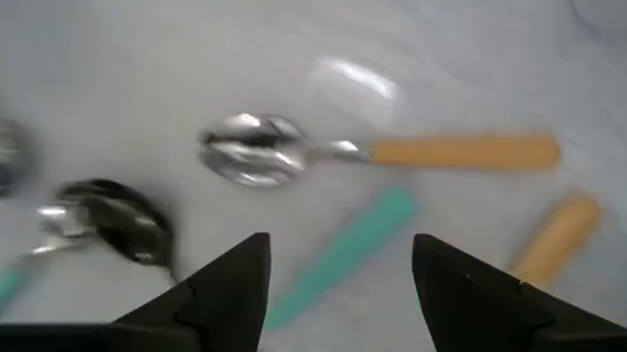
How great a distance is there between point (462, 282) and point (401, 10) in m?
0.187

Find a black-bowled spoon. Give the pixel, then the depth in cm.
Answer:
[119,223], 24.5 cm

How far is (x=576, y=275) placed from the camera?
203mm

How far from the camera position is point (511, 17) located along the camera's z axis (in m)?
0.211

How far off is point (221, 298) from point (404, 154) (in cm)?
17.0

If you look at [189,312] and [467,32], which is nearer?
[189,312]

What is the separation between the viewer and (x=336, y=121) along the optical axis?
229 millimetres

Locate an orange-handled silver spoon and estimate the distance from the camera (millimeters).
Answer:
(373, 152), 223 millimeters

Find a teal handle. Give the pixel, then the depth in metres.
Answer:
[344,254], 0.222 metres

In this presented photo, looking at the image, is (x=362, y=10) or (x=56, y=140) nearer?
(x=362, y=10)

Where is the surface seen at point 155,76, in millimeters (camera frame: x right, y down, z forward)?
(-104, -65, 251)

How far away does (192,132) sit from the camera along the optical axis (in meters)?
0.246

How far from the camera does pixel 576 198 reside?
0.204m

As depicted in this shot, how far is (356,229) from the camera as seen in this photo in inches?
8.67

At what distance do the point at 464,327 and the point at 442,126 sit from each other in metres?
0.157

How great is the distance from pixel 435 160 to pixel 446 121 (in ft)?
0.075

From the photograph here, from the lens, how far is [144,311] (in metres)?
0.062

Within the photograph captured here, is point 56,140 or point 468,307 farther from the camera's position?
point 56,140

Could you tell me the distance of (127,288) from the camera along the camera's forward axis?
0.833 feet

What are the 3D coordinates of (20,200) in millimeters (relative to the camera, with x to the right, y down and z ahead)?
(-212, 18, 271)
